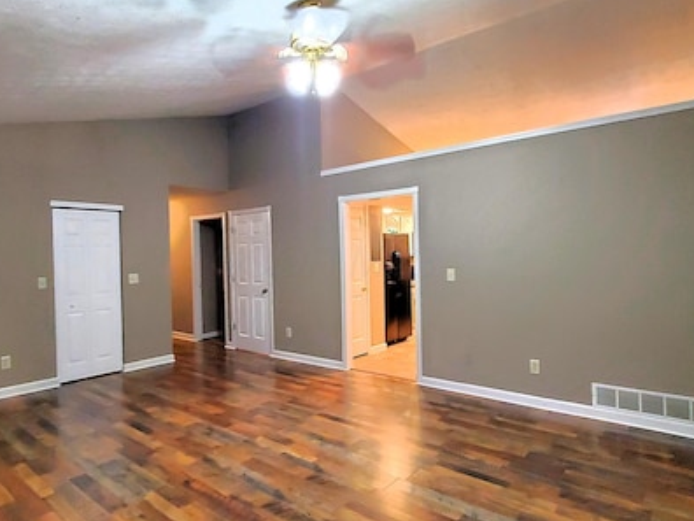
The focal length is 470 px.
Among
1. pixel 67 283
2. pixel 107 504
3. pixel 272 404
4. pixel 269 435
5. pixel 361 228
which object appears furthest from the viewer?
pixel 361 228

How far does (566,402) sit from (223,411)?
2868 millimetres

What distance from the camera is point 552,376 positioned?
13.3 feet

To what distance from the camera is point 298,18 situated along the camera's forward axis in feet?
10.1

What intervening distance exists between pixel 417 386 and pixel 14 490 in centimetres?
337

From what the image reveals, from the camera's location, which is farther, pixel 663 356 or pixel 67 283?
pixel 67 283

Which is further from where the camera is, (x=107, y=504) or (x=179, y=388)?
(x=179, y=388)

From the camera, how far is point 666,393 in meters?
3.54

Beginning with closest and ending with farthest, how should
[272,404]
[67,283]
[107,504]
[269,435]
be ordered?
[107,504] < [269,435] < [272,404] < [67,283]

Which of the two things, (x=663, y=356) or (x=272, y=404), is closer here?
(x=663, y=356)

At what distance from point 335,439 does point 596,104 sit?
4.51m

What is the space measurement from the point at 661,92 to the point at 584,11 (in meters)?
1.77

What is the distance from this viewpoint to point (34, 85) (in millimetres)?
3246

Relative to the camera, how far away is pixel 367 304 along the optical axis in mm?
6204

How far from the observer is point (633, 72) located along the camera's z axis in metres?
4.57

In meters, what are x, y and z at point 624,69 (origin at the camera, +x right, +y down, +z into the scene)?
(2.57, -1.77, 4.54)

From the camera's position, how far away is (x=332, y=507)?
2.48 m

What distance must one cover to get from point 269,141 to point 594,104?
3.83 metres

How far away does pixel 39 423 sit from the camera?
149 inches

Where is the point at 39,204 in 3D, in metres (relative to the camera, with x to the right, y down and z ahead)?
(-3.20, -0.58, 4.78)

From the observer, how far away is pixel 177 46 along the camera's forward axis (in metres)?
3.14

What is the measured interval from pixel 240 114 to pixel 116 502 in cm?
519

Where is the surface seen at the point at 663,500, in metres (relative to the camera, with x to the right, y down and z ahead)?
(1.65, 1.26, 2.57)
